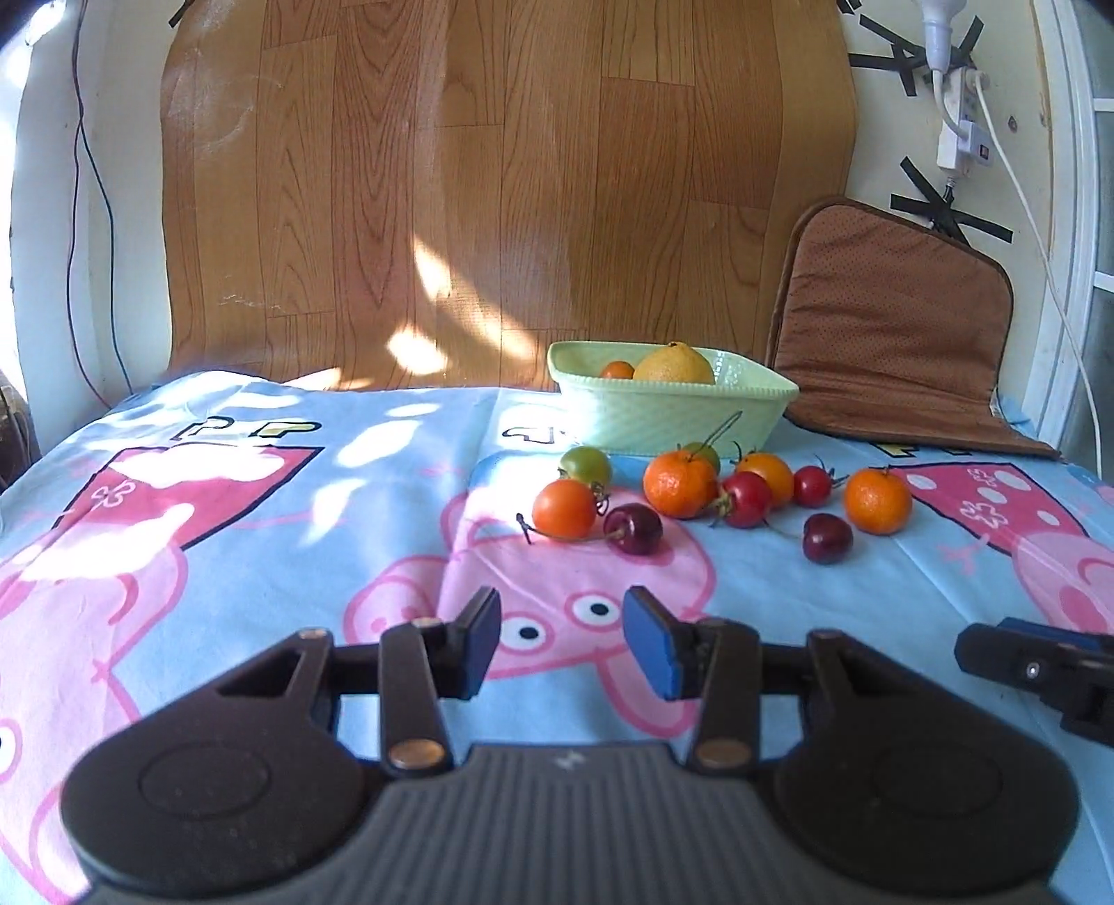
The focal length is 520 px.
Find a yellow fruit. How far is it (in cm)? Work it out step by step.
Location: (675, 363)
Endpoints: (643, 360), (709, 363)
Apparent size = √((709 - 643)² + (363 - 360)²) = 66 px
Real size ≈ 5.3 cm
Distance from the camera = focal length × real size / apparent size = 520 × 5.3 / 66 = 41.8 cm
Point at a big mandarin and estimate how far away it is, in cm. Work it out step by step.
Location: (679, 482)
Endpoints: (655, 458), (704, 507)
Apparent size = √((704 - 655)² + (507 - 458)²) = 69 px
Real size ≈ 3.7 cm
Distance from the camera = focal length × real size / apparent size = 520 × 3.7 / 69 = 27.9 cm
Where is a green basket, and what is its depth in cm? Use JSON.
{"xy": [617, 416], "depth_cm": 33.0}
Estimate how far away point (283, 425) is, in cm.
37.9
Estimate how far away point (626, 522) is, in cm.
23.6
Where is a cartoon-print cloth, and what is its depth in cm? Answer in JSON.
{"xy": [226, 514], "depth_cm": 24.8}
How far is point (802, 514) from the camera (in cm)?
27.9
